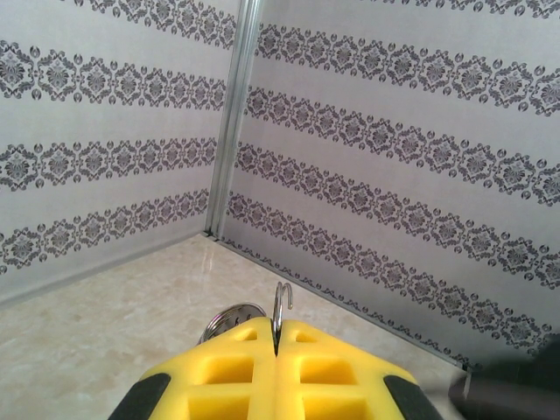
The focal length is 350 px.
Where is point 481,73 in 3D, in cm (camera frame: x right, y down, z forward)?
(35.1, -23.6, 57.6)

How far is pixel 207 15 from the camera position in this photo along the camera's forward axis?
0.686 m

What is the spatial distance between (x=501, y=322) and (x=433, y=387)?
0.204 metres

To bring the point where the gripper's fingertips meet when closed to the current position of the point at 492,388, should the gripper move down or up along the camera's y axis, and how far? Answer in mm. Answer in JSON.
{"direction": "down", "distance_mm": 53}

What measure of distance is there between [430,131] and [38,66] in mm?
641

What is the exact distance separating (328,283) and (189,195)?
0.395 m

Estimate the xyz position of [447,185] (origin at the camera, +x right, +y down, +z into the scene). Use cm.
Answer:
(32.4, -5.0, 63.9)

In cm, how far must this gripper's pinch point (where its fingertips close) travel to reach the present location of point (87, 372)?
46.0

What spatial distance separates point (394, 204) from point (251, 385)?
685mm

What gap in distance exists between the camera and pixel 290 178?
2.659ft

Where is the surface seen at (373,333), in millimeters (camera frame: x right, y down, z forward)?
(187, 229, 648)

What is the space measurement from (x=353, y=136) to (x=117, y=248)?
537mm

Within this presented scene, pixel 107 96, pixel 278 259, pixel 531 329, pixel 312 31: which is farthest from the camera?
pixel 278 259

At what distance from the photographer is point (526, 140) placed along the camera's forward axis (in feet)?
1.851

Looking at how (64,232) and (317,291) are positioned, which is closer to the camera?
(64,232)

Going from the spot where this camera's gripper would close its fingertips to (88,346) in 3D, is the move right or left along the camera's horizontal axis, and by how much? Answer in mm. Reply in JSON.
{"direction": "left", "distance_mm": 262}

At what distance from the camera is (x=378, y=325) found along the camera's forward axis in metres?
0.678

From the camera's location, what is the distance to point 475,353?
2.210 ft

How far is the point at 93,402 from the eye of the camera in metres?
0.408

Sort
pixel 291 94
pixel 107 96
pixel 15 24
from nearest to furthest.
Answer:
pixel 15 24
pixel 107 96
pixel 291 94

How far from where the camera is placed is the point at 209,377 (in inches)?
2.81

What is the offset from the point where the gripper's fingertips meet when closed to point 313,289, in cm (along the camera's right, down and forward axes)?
(9.1, 14.2, 70.2)

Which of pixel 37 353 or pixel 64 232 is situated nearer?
pixel 37 353

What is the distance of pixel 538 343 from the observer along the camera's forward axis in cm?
61.4

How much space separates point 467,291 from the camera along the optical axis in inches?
25.93

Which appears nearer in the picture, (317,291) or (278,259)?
(317,291)

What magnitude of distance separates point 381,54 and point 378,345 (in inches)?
21.31
